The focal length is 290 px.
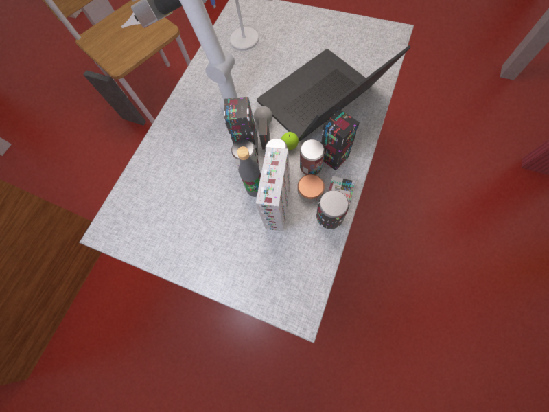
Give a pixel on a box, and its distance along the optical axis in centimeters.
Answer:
(338,138), 80.0 centimeters

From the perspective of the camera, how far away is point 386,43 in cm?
113.4

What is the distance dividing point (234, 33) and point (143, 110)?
0.80 meters

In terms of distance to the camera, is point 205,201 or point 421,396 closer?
point 205,201

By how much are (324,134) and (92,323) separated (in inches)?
58.58

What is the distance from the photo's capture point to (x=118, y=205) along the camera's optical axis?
3.202ft

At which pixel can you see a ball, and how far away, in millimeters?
[263, 114], 984 millimeters

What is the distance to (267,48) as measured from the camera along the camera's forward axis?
1.18 metres

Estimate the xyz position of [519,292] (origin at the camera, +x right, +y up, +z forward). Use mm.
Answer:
(1161, -409, 1375)

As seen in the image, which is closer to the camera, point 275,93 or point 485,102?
point 275,93

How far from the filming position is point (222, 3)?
2263mm

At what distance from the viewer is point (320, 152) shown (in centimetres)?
86.2

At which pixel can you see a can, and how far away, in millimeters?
(311, 156), 858 millimeters

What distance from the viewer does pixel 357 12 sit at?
2114 mm

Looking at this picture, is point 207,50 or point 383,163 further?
point 383,163

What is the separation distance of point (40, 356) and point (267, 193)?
1.56 m

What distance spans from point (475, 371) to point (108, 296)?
1794 millimetres

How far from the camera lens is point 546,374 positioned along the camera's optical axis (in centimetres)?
125.3

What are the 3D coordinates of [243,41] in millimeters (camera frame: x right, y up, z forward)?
(-127, 669, 1180)

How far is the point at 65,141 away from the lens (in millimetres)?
1909
